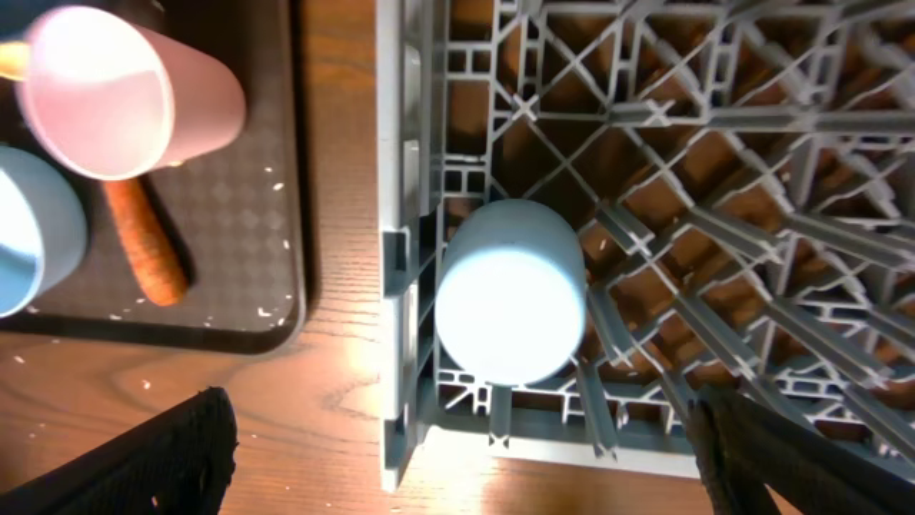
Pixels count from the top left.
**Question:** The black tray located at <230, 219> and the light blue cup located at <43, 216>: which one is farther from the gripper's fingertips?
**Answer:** the light blue cup

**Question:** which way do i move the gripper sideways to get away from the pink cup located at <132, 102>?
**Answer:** right

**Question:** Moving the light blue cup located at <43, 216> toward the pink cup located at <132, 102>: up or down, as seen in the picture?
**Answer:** up

